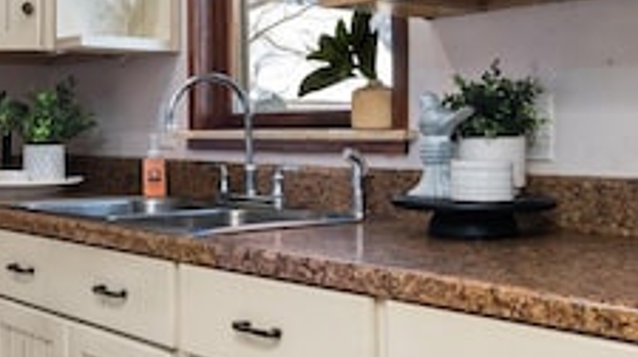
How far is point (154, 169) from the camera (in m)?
2.699
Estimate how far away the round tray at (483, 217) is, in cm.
161.5
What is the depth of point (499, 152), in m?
1.687
